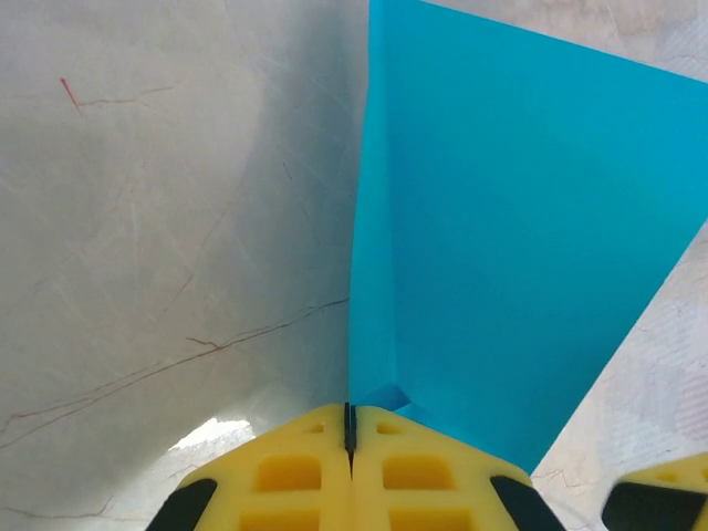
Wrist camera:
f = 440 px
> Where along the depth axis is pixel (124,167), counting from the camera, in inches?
3.2 in
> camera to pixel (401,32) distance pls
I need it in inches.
4.4 in
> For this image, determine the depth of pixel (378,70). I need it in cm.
11.2 cm
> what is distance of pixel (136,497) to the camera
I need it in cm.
9.1 cm
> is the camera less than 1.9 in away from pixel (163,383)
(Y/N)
N
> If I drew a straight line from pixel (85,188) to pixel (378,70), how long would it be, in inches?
3.0 in
